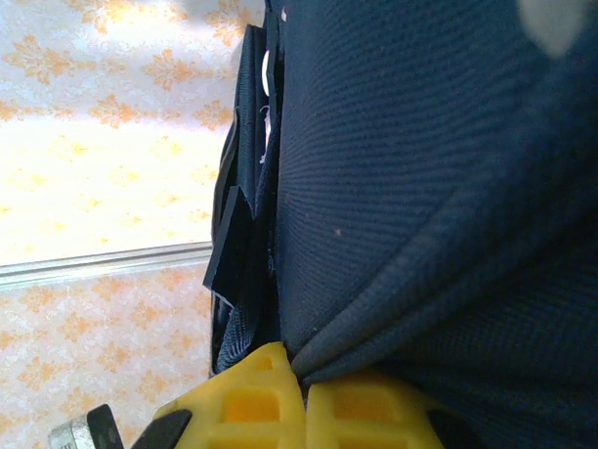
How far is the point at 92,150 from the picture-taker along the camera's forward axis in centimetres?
52.2

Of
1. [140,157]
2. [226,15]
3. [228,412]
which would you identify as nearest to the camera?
[228,412]

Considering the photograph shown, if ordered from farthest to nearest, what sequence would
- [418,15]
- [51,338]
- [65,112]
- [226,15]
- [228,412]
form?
[51,338]
[65,112]
[226,15]
[228,412]
[418,15]

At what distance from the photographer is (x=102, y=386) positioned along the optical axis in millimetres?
716

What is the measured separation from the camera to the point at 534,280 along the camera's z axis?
0.050m

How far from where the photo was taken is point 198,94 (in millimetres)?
480

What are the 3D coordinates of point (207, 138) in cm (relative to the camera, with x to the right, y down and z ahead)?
(-13.3, -12.5, 55.9)

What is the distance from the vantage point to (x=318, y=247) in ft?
0.242

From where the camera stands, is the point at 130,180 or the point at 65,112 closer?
the point at 65,112

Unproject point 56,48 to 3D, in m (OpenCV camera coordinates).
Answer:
(-0.240, -0.174, 0.380)

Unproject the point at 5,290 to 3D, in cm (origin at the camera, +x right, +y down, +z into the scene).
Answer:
(-56.0, 12.5, 73.7)

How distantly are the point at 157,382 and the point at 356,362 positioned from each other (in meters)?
0.792

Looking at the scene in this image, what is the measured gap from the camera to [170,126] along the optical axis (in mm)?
518

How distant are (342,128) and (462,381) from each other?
0.155ft

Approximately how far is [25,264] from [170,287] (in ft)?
0.894

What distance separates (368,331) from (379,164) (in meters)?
0.026

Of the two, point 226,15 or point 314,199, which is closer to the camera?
point 314,199

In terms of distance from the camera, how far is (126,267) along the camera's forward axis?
2.666 ft

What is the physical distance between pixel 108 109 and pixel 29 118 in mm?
87

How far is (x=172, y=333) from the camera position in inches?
31.35

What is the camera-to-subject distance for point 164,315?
2.651 ft

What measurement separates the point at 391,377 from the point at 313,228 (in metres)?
0.033

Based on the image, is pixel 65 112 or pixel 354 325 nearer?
pixel 354 325
